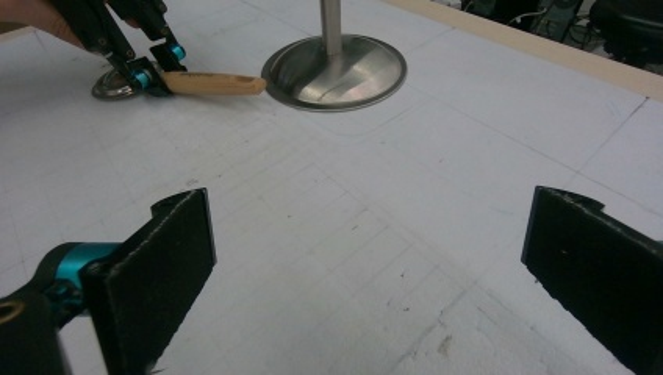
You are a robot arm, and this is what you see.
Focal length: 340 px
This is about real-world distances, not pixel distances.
the spot at pixel 479,221 to the spot at pixel 358,289 straight line = 0.091 metres
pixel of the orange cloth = No orange cloth in view
